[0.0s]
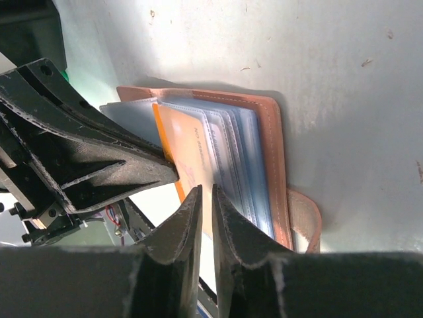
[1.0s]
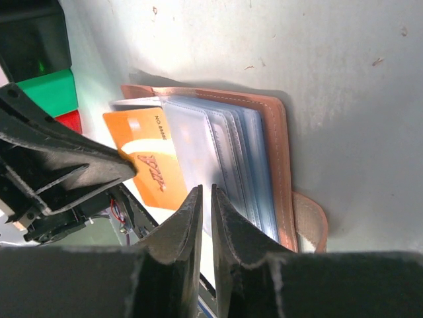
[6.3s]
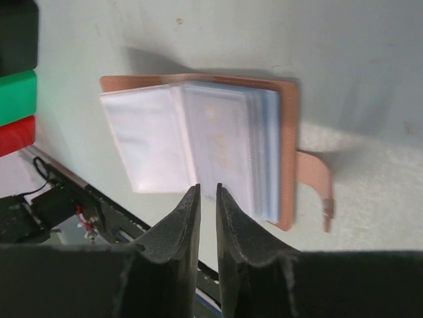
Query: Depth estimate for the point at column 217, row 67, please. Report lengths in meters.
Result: about 0.181 metres
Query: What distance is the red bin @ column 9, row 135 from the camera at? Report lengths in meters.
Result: about 0.488 metres
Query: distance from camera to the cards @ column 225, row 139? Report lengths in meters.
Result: about 0.188 metres
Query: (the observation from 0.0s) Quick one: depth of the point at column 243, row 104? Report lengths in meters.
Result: about 0.121 metres
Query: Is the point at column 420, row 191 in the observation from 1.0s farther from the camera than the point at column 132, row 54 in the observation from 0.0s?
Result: no
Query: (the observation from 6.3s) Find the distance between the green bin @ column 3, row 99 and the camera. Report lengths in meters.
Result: about 0.390 metres
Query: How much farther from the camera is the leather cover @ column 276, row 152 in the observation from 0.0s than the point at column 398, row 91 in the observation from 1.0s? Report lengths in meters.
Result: 0.045 metres
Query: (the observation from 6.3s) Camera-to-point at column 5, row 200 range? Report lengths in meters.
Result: about 0.450 metres
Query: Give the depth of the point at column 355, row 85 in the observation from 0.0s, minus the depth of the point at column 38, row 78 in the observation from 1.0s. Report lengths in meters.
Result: -0.305 metres
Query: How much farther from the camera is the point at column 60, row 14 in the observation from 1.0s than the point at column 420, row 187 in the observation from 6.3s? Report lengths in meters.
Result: 0.173 metres
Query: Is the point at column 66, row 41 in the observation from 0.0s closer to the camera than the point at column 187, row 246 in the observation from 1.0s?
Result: no
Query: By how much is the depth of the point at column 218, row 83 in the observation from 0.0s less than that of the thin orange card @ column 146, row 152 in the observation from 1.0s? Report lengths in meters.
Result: 0.066 metres
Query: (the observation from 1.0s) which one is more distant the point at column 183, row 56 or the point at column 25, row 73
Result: the point at column 25, row 73
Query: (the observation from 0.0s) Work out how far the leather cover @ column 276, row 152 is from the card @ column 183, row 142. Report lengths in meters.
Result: about 0.061 metres
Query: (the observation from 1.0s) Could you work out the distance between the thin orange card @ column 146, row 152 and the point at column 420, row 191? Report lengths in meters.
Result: about 0.160 metres
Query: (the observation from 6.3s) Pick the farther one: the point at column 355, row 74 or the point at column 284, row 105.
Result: the point at column 284, row 105
